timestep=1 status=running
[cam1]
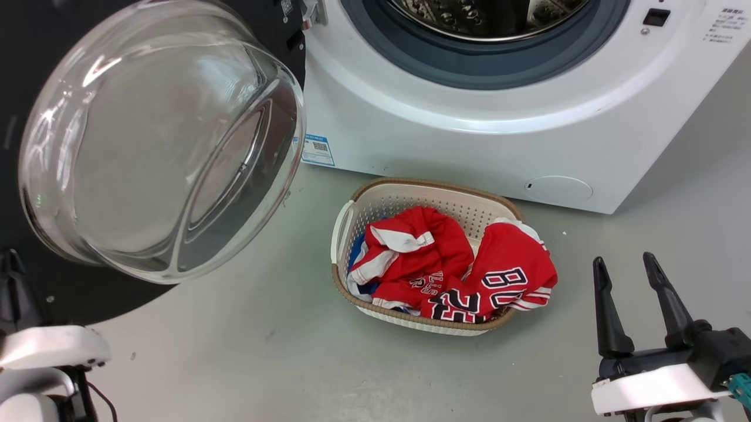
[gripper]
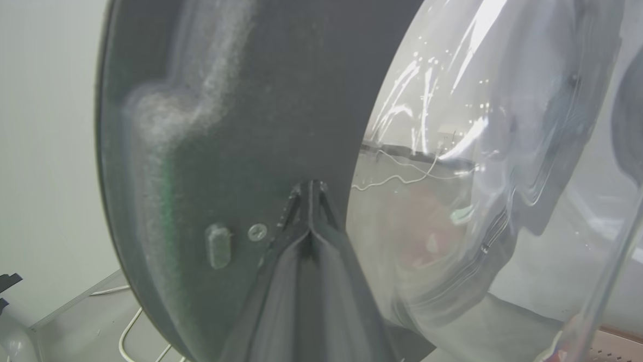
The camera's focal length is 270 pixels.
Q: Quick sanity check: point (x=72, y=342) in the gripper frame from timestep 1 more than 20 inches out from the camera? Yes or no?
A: Yes
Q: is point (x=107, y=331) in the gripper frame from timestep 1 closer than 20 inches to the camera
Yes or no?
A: No
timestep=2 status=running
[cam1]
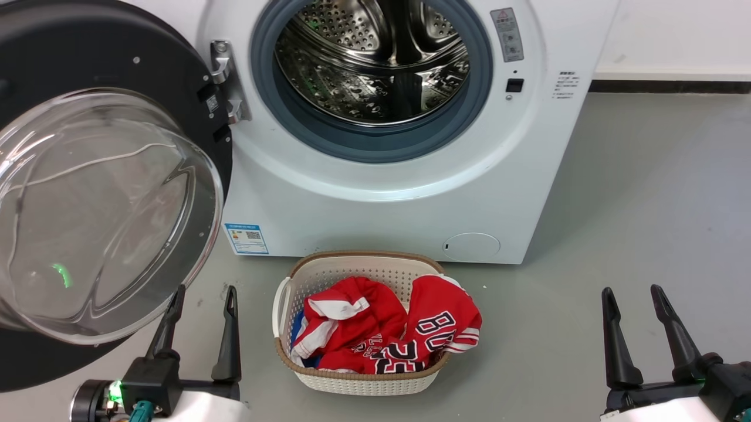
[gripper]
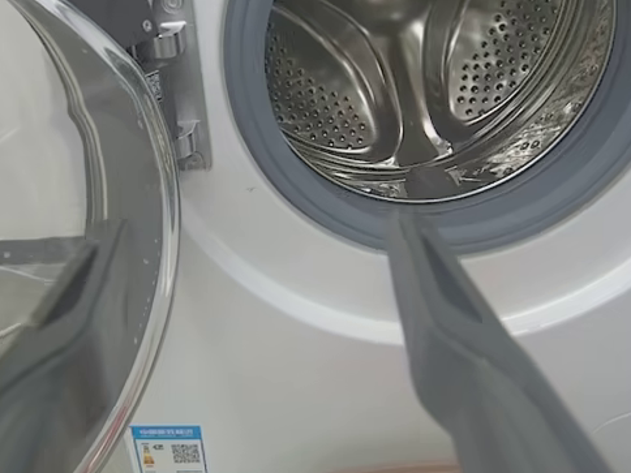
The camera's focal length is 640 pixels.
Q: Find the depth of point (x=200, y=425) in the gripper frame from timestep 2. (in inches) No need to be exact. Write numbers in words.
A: Twenty-five inches
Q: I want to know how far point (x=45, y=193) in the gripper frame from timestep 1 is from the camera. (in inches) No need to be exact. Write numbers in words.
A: Twenty-two inches
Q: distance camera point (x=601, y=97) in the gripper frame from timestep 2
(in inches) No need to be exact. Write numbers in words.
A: Twenty inches
